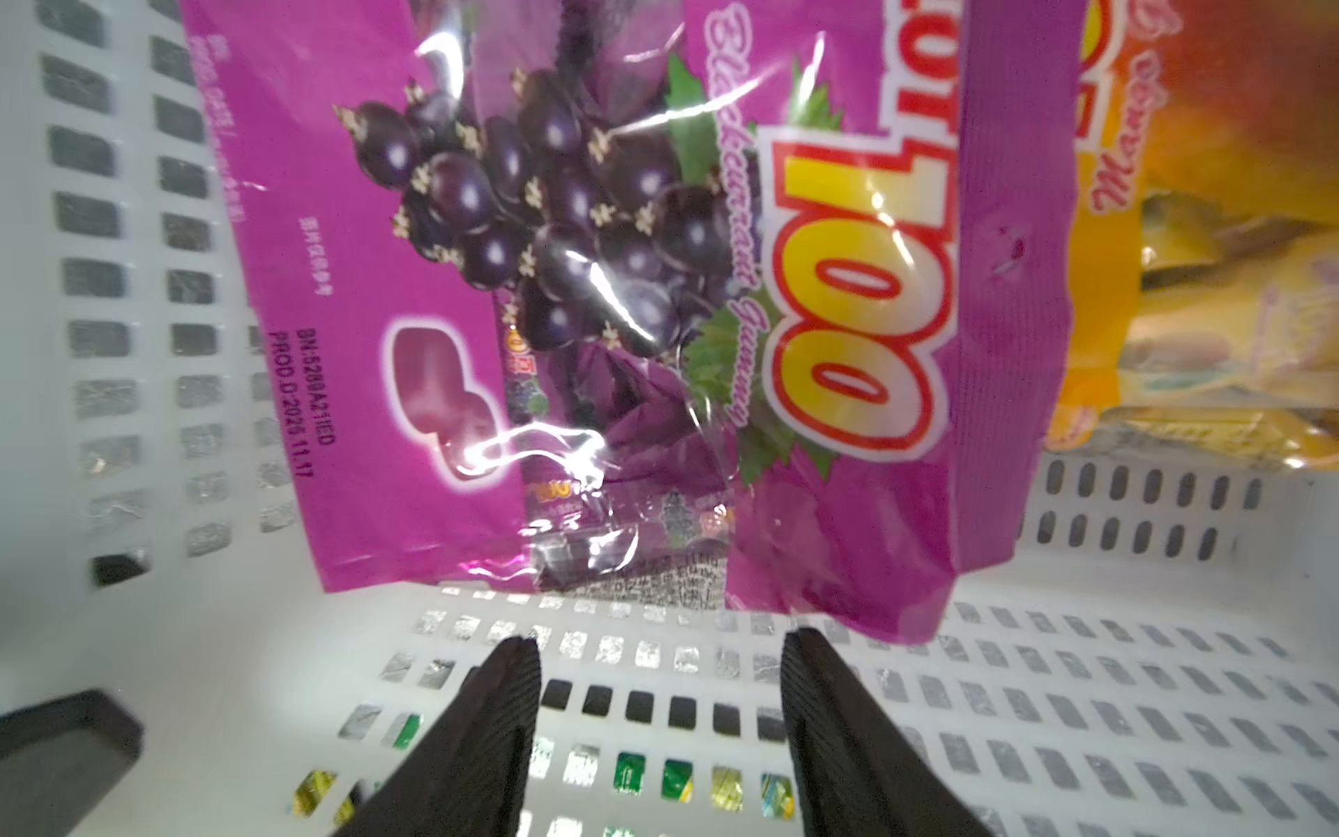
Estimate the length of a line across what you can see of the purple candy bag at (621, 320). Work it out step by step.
Physical span ≈ 17.1 cm
Opposite edges: (260, 320), (1068, 320)
Span in pixels = 1068 - 260 = 808 px
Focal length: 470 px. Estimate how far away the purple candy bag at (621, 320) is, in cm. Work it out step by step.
Distance = focal length × physical span / span in pixels = 470 × 17.1 / 808 = 9.9 cm
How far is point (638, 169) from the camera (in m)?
0.088
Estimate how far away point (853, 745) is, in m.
0.065
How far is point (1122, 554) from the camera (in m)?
0.157
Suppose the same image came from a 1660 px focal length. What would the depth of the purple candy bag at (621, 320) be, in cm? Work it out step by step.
Distance = focal length × physical span / span in pixels = 1660 × 17.1 / 808 = 35.1 cm
